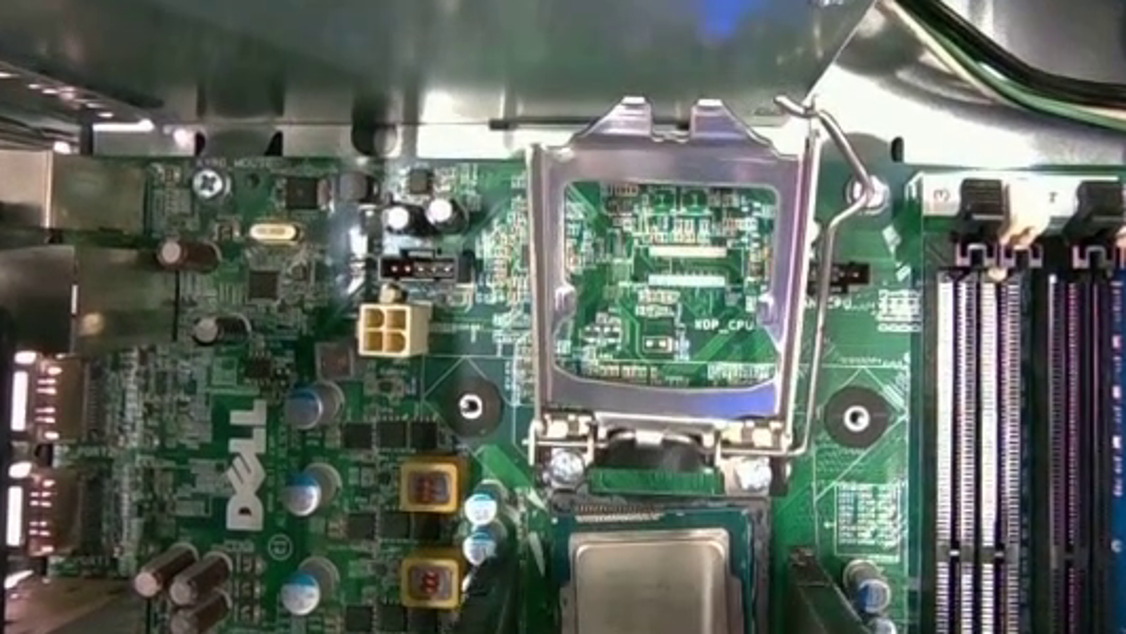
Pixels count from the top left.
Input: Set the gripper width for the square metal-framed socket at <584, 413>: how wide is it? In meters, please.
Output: 0.048 m
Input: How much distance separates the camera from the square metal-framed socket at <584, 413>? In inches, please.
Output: 6.4 in
